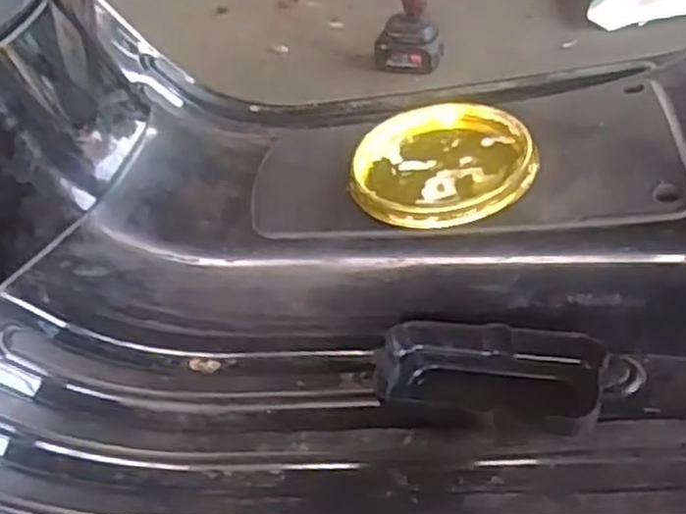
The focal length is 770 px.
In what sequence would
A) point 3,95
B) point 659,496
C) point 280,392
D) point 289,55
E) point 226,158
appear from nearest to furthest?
point 659,496
point 3,95
point 280,392
point 226,158
point 289,55

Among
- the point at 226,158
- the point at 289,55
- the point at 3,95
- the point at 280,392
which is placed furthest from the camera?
the point at 289,55

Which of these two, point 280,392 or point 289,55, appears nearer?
point 280,392

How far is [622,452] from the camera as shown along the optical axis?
1.136 feet

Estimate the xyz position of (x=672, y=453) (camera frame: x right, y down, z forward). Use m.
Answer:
(0.152, 0.090, 0.342)

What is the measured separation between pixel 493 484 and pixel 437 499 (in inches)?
1.06

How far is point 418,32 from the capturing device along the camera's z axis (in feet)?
4.341

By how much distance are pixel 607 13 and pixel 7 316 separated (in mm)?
1280

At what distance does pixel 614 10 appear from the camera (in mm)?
1398

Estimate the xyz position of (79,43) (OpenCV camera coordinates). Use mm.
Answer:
(-158, -130, 486)

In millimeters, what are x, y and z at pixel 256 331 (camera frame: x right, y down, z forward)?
(-47, 42, 445)

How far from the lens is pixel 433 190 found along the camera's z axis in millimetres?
409

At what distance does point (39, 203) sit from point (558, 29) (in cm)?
122.9

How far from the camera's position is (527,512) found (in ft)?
1.099

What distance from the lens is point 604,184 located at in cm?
38.9

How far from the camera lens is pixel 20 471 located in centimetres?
38.1

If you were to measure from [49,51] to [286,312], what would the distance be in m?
0.201

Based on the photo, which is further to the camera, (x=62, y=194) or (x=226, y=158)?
(x=226, y=158)

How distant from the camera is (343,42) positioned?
1535mm

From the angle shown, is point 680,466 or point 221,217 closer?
point 680,466

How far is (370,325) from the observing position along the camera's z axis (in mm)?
424

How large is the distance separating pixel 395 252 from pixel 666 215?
139 mm

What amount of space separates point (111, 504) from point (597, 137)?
31.1cm
